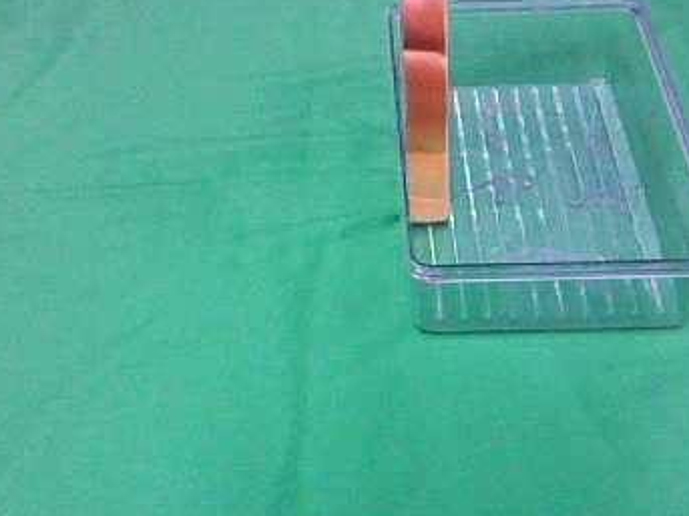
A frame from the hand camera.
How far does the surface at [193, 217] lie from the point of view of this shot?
0.499 metres

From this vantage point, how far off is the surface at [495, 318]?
0.444 metres

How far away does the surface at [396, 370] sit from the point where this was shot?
0.434 metres

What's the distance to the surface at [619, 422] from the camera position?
0.415 metres

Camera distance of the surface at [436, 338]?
0.446 metres

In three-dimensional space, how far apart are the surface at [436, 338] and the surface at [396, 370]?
0.026 metres

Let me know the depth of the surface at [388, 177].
0.516 metres

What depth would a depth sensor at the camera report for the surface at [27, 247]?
0.488 metres

